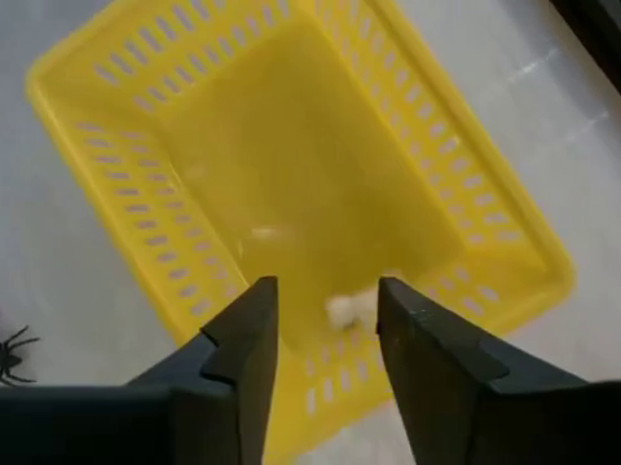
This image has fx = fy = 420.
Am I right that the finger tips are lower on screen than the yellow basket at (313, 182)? Yes.
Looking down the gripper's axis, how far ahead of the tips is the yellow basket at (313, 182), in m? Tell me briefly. 0.083 m forward.
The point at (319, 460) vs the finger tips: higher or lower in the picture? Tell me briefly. In the picture, the point at (319, 460) appears lower than the finger tips.
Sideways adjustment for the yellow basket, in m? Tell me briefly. 0.003 m left to line up with the yellow basket.
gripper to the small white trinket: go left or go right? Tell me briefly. Pretty sure it's right.
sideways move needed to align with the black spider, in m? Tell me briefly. It comes to 0.154 m left.
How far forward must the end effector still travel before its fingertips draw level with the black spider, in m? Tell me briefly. That'd be 0.074 m.
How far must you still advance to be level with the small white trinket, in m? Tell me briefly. Roughly 0.055 m.
